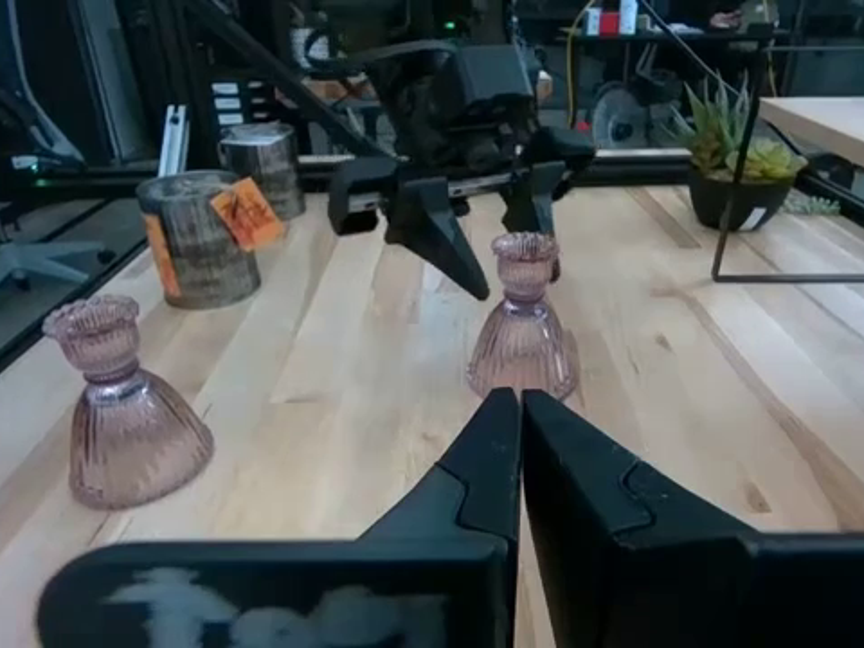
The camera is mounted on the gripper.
How wide is the orange tag near (243, 207) where the fingers would close on it (meters)? -> around 0.035 m
